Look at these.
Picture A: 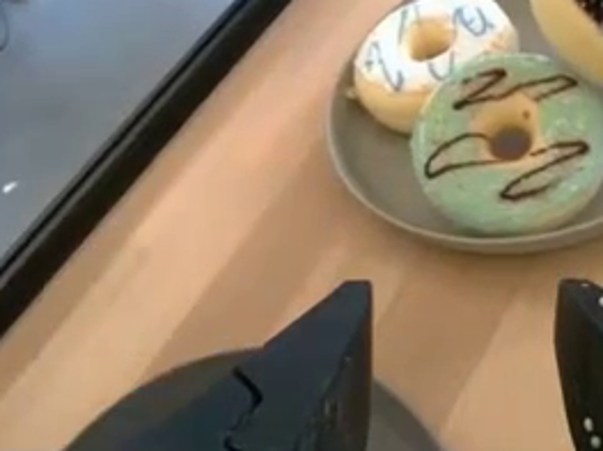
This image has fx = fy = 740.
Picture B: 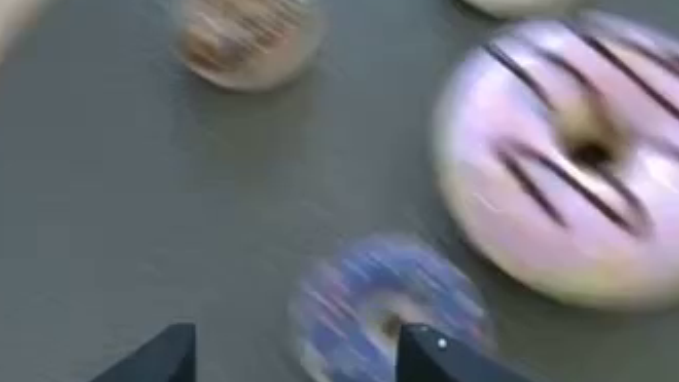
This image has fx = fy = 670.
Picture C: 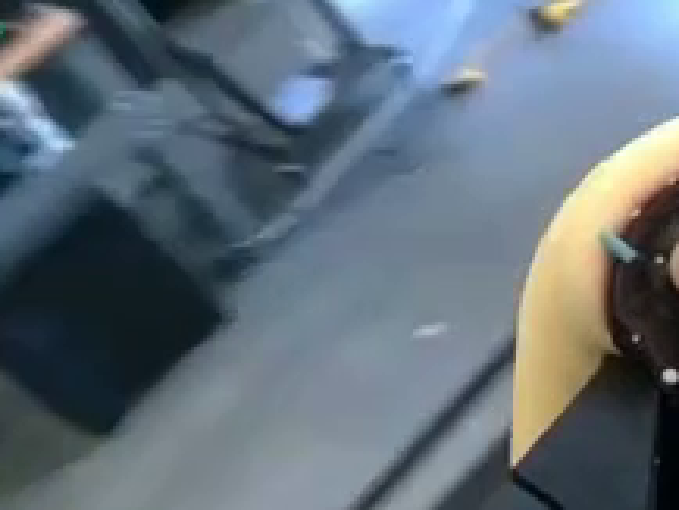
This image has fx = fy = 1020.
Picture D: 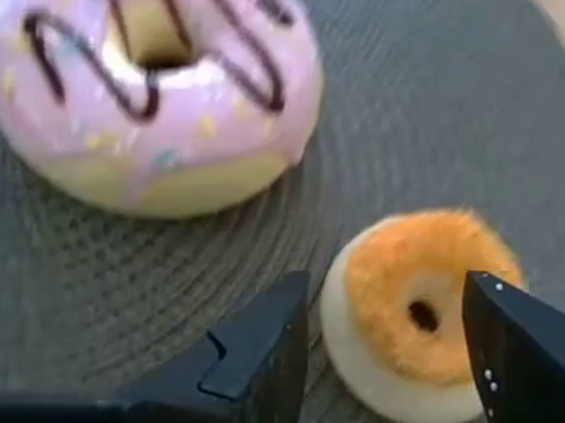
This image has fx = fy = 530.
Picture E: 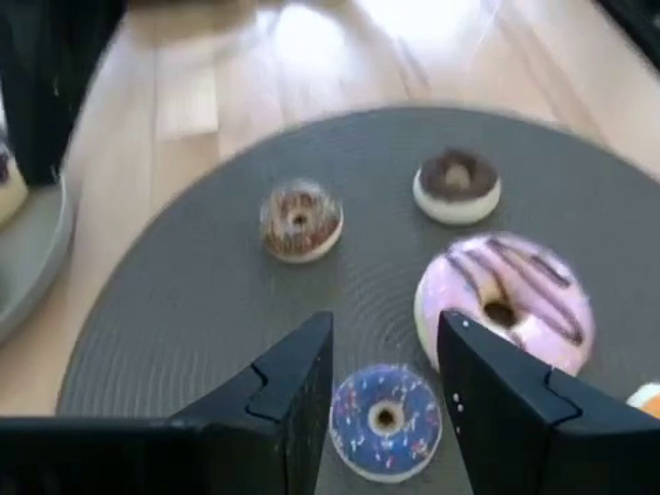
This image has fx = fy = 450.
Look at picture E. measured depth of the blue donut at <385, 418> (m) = 0.190
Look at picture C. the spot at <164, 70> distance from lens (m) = 3.391
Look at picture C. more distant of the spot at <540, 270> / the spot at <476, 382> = spot at <476, 382>
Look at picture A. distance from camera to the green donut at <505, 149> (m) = 0.303
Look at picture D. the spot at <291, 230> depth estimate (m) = 0.141
